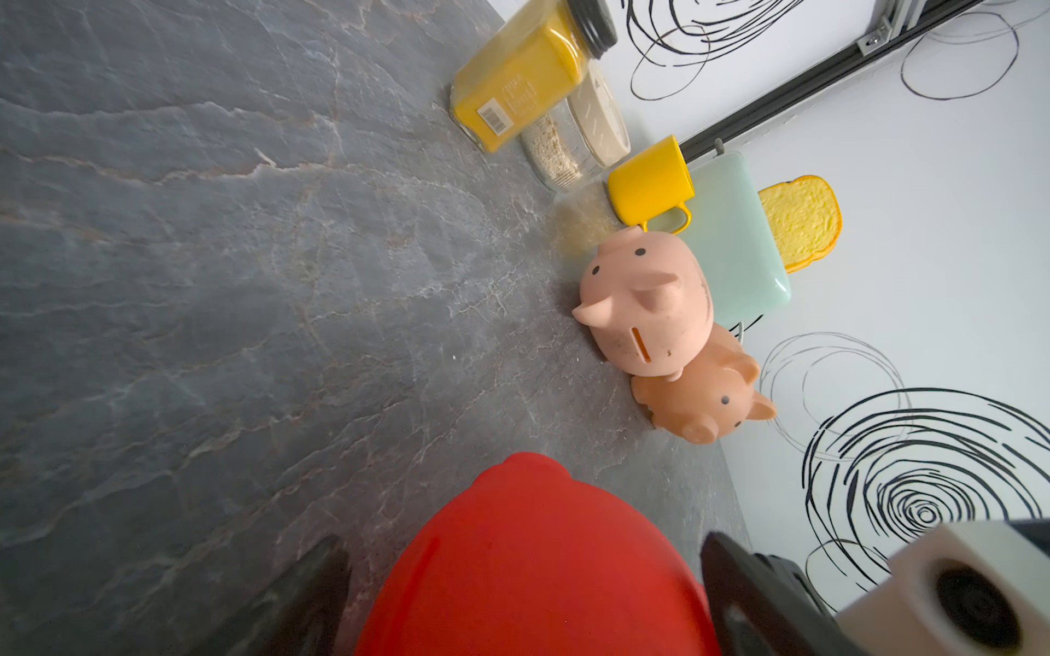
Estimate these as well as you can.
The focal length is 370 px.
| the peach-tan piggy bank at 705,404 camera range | 0.33 meters |
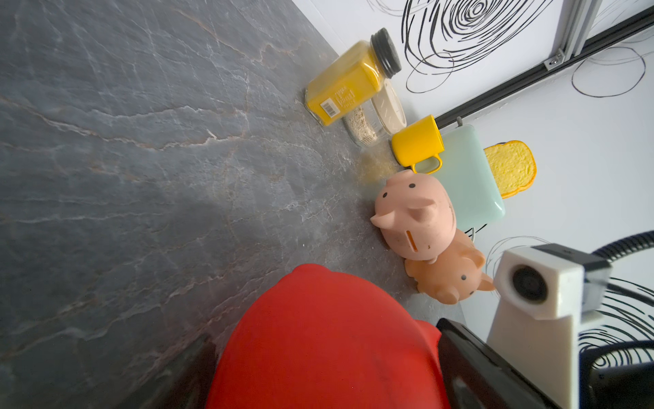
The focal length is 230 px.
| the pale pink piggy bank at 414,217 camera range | 0.28 meters |
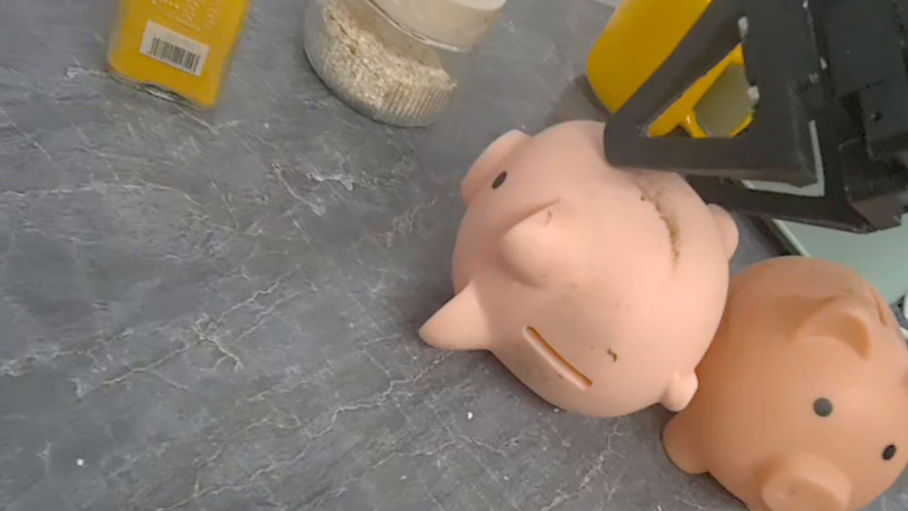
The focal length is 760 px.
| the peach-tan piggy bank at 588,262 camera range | 0.27 meters |
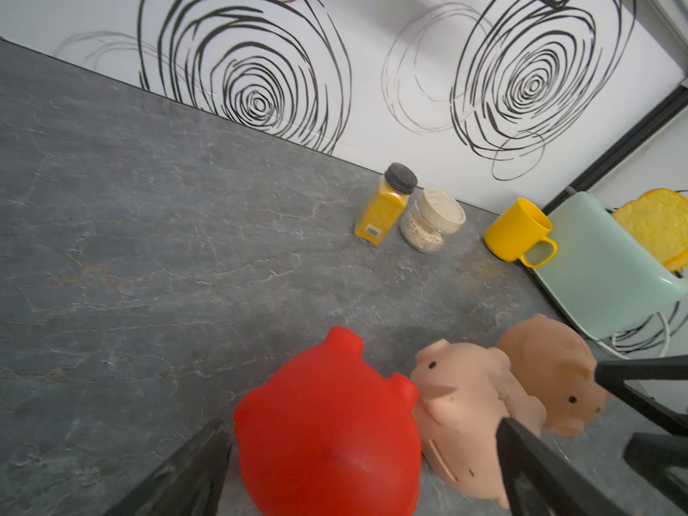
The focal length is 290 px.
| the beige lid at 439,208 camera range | 0.42 meters |
